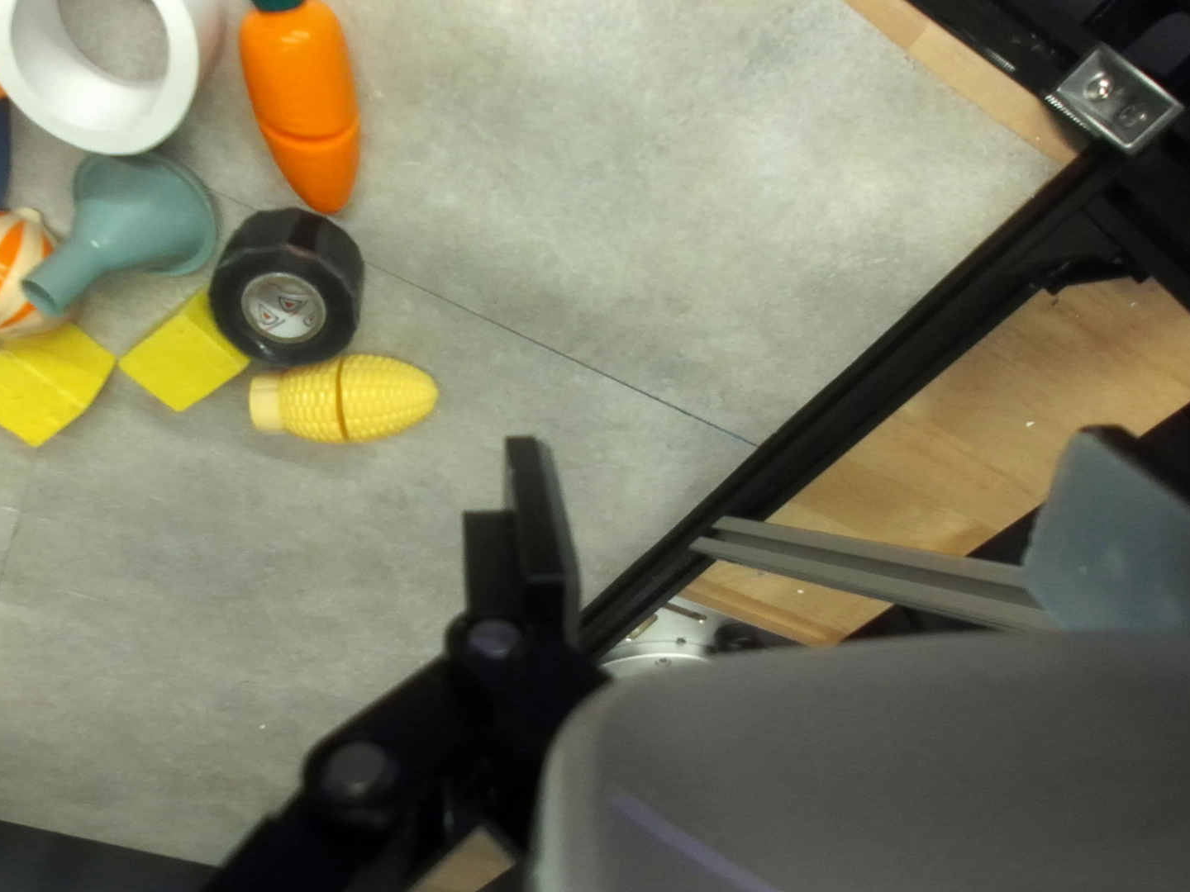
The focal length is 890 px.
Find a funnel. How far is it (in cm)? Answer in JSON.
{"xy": [129, 221], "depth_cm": 32.0}
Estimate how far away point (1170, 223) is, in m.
0.28
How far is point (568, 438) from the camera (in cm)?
41.7
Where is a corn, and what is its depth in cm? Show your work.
Pixel: (345, 401)
Opposite edges: (249, 398), (437, 398)
Apparent size = 437 − 249 = 188 px
Actual size ≈ 7.9 cm
Depth = focal length × actual size ÷ apparent size = 890 × 7.9 ÷ 188 = 37.4 cm
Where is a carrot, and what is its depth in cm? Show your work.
Pixel: (305, 104)
Opposite edges: (256, 118), (356, 96)
Apparent size = √((356 − 256)² + (118 − 96)²) = 102 px
Actual size ≈ 3.3 cm
Depth = focal length × actual size ÷ apparent size = 890 × 3.3 ÷ 102 = 28.8 cm
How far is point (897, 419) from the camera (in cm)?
39.8
